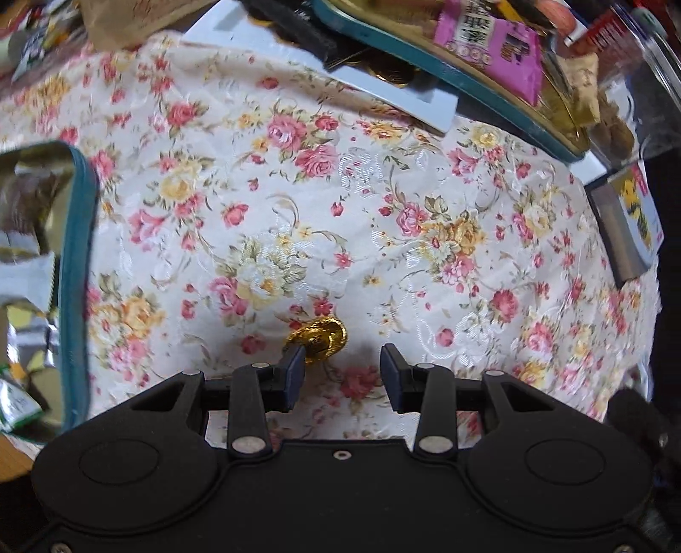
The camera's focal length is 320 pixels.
Check whether the camera can see a gold foil chocolate coin. Answer yes or no.
Answer:
Yes
In terms of depth, which comes first from the camera: the floral tablecloth at pixel (x=341, y=192) or the surface at (x=221, y=427)?
Answer:
surface at (x=221, y=427)
Can you measure the surface at (x=159, y=401) to the surface at (x=299, y=22)? Answer in centimeters. Leave out the unit.
Answer:
25.5
